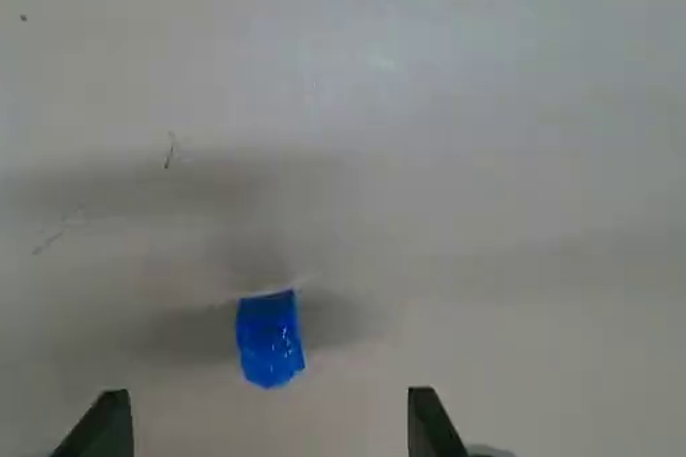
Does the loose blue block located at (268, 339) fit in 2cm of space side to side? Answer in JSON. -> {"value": false}
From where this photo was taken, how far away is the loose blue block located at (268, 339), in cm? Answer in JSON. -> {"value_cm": 24.7}
